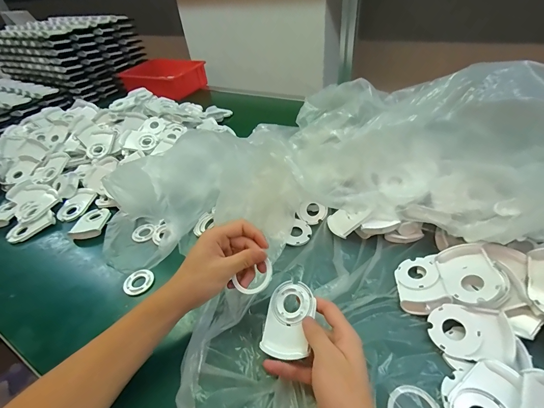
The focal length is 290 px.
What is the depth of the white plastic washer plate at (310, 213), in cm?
51.2
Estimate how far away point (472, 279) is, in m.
0.346
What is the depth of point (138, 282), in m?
0.436
